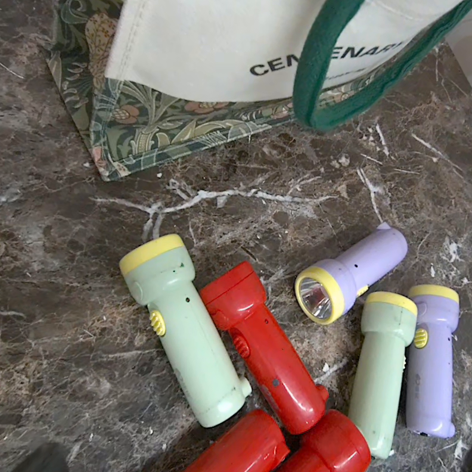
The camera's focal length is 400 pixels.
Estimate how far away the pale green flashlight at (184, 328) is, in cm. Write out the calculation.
Physical size ≈ 11.9 cm
Edge pixels: (145, 244), (227, 419)
Size in the image = √((227 - 145)² + (419 - 244)²) = 193 px
Distance = focal length × physical size / size in the image = 400 × 11.9 / 193 = 24.7 cm
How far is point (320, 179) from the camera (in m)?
0.406
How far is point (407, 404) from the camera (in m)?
0.347
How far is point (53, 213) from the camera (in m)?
0.285
